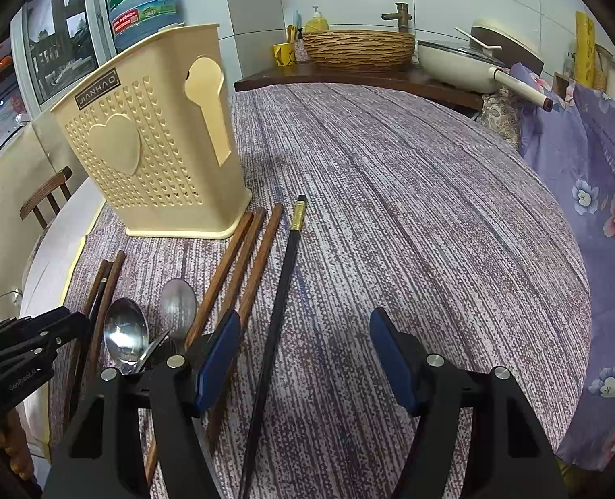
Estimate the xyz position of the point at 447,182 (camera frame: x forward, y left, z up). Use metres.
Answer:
(0.210, -0.138, 0.066)

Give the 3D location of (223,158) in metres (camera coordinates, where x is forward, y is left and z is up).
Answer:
(0.165, 0.061, 0.066)

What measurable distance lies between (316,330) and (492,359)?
0.11 m

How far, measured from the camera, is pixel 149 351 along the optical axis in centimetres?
11.7

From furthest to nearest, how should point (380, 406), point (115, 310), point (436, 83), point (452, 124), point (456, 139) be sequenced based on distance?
point (436, 83), point (452, 124), point (456, 139), point (115, 310), point (380, 406)

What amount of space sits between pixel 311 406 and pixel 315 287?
0.233 ft

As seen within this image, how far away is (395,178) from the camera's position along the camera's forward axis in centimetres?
21.7

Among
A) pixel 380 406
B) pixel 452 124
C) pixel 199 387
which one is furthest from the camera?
pixel 452 124

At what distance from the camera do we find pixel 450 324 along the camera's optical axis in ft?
0.41

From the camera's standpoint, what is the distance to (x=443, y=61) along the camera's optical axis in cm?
43.0

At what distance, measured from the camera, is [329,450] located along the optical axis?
9.0 cm

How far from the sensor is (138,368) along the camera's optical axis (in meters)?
0.11

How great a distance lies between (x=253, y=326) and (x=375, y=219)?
11.6 centimetres

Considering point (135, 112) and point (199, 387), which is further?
point (135, 112)

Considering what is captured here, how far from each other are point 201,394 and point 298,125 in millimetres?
334

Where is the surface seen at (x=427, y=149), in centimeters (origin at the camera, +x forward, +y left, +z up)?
(25.0, -14.2, 11.7)

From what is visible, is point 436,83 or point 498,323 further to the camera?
point 436,83

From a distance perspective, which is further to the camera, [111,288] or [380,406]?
[111,288]

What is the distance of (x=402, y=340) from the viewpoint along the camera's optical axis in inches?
3.16

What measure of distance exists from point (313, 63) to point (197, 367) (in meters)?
1.01

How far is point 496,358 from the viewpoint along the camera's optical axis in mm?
104

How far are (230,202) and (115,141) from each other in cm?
10.1

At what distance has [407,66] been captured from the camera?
66.5cm
